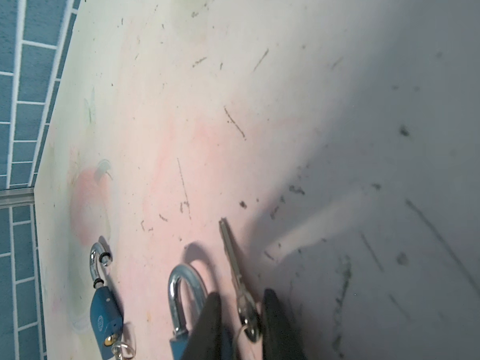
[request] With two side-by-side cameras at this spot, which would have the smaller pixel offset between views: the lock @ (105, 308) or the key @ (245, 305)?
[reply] the lock
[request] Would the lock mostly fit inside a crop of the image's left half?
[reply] yes
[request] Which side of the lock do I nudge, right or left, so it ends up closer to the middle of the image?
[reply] left
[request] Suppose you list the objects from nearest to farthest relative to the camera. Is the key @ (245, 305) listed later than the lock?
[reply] no
